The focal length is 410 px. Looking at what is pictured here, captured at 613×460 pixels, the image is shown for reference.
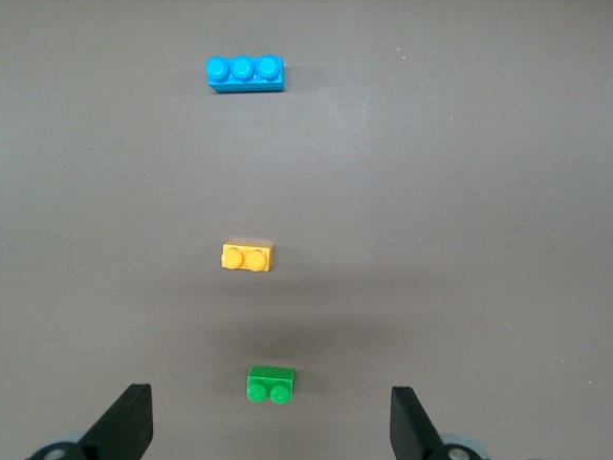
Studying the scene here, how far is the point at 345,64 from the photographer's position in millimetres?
544

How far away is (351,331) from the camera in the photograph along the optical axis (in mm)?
583

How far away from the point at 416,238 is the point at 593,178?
0.818 ft

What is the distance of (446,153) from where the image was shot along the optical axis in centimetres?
55.4

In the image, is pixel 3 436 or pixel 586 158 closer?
pixel 586 158

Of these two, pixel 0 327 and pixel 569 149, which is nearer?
pixel 569 149

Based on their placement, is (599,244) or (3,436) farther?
(3,436)

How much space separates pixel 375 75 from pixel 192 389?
51.7 cm

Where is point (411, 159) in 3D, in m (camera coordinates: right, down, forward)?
(0.142, -0.095, 0.556)

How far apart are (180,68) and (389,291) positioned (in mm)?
419

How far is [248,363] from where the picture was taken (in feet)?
1.936

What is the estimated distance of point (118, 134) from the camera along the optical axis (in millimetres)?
557

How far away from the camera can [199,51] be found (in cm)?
54.5

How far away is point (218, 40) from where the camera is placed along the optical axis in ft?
1.781

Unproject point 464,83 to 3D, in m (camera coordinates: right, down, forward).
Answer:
(0.209, -0.193, 0.544)

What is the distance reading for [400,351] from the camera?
1.917 feet

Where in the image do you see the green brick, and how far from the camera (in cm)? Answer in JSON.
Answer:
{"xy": [270, 382], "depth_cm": 55.3}

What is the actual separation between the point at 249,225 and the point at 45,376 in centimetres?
39.2
